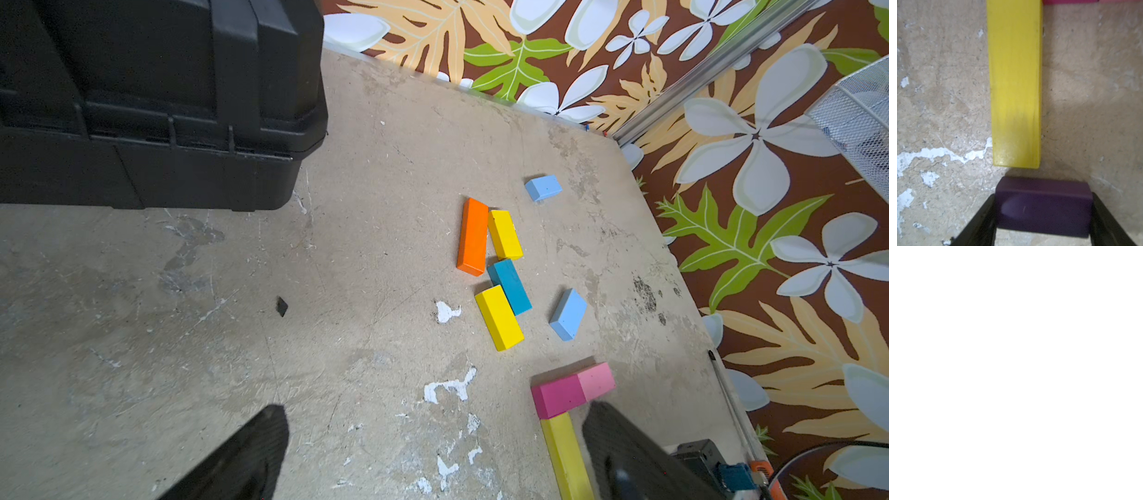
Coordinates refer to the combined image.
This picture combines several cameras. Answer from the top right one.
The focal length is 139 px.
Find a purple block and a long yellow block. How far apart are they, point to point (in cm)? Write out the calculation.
Purple block: pixel (1044, 204), depth ≈ 8.4 cm
Long yellow block: pixel (1015, 85), depth ≈ 7.7 cm
Offset across the image ≈ 6.7 cm
Depth offset = 8.4 - 7.7 = 0.7 cm
Straight-line distance = sqrt(offset across the image^2 + depth offset^2) = sqrt(6.7^2 + 0.7^2) = 6.7 cm
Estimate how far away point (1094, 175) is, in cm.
9.6
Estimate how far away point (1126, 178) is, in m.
0.094
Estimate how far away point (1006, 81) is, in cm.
7.7
